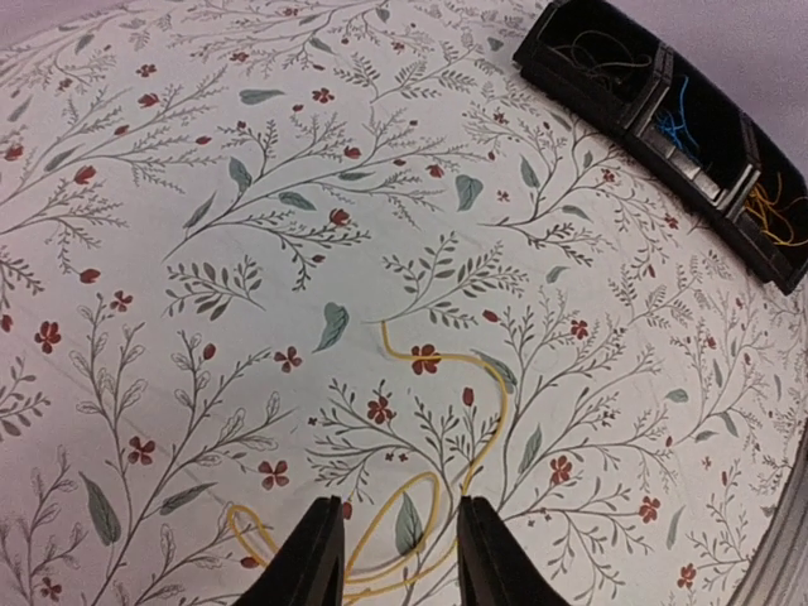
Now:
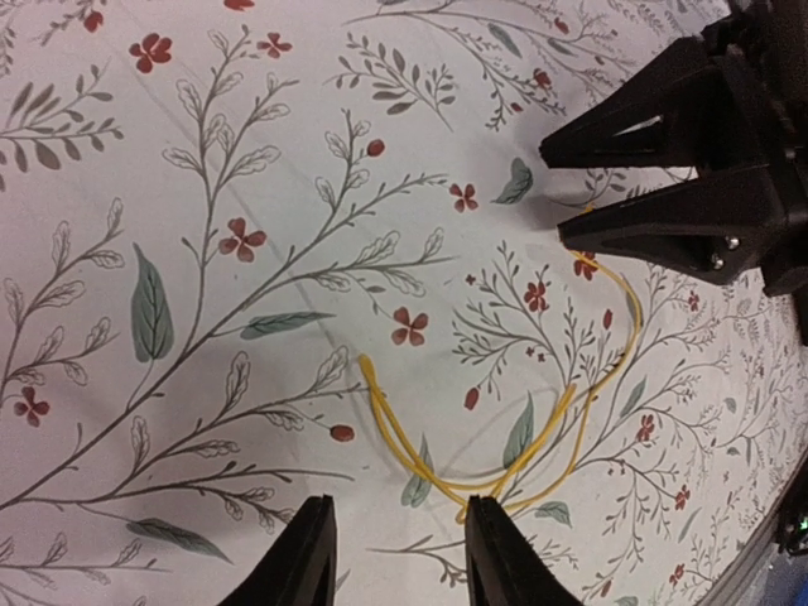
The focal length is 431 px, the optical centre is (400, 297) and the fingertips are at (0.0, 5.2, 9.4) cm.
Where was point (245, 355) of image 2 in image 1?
[167, 525]
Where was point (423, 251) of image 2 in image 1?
[266, 415]
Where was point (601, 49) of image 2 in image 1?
[400, 150]
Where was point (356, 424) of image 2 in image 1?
[257, 554]
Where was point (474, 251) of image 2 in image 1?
[308, 398]
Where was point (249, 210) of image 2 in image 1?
[139, 429]
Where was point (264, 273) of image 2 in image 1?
[161, 468]
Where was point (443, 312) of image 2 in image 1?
[297, 454]
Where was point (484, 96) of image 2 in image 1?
[286, 265]
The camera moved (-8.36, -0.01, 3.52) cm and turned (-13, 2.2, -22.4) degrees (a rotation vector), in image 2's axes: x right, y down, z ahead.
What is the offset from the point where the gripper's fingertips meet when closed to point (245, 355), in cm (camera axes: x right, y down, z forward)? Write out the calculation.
Same point in image 1: (167, 525)
Lens distortion: too large to triangulate
Estimated depth: about 12.4 cm
Right of the camera: about -4.7 cm
Down from the camera: about 1.8 cm
Offset = (right, down, depth) - fingertips = (-4.7, 1.8, 12.4) - (0.0, 5.2, 9.4) = (-4.7, -3.4, 3.0) cm
Is that point where the fingertips would close? no
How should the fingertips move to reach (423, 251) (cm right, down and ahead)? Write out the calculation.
Same point in image 1: (266, 415)
Lens distortion: small
Without the rotation = (266, 415) rotated by (13, -2.2, 22.4) degrees = (235, 256)
Parallax in x = 235 - 423 = -188 px
Pixels from centre = 235 - 400 = -165 px
Depth = (focal length * move right - pixels from centre * move ahead) / parallax = (431 * (-8.36) - (-165) * 3.52) / (-188) = (-3603.16 - (-580.8)) / (-188) = -3022.36 / (-188) = 16.1 cm
Right of the camera = (x - centre x) * depth / focal length = (423 - 400) * 16.1 / 431 = 0.9 cm
Down from the camera = (y - centre y) * depth / focal length = (251 - 297) * 16.1 / 431 = -1.7 cm
Offset = (right, down, depth) - fingertips = (0.9, -1.7, 16.1) - (0.0, 5.2, 9.4) = (0.9, -6.9, 6.7) cm
Is that point where the fingertips would close? no
